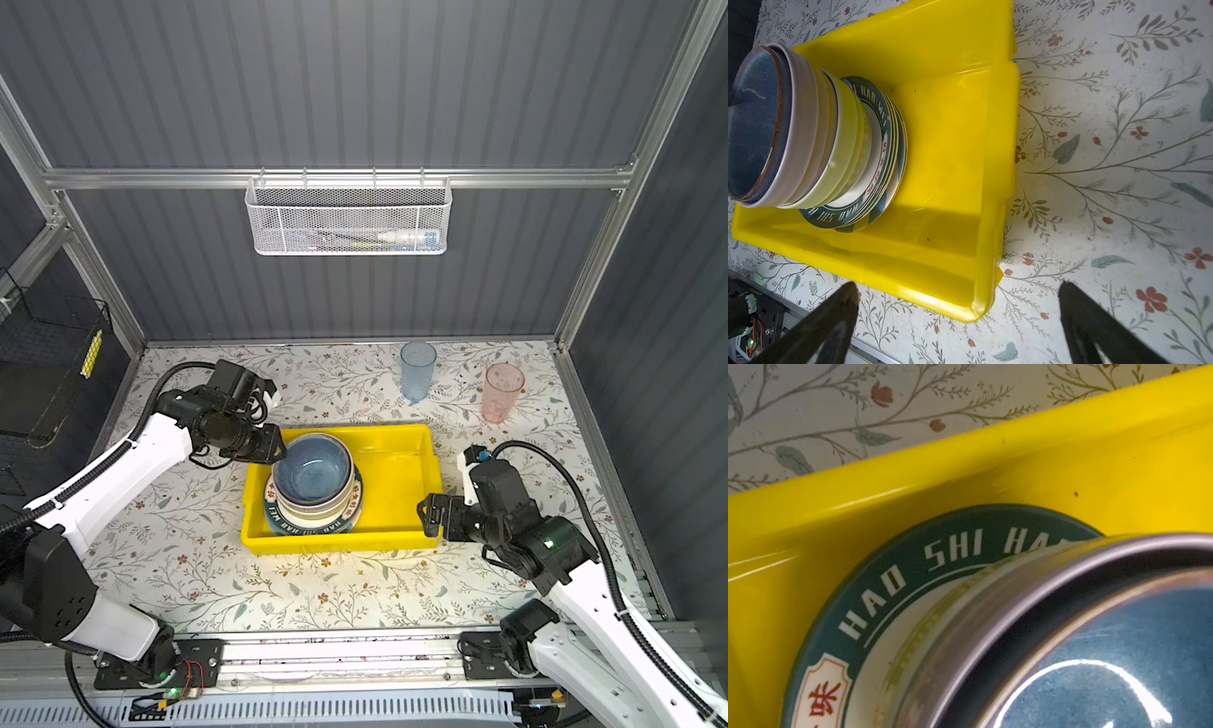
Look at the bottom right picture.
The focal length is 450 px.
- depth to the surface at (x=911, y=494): 14.1 centimetres
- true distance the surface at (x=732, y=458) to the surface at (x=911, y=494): 11.8 centimetres
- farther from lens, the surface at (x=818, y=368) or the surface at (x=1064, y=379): the surface at (x=1064, y=379)
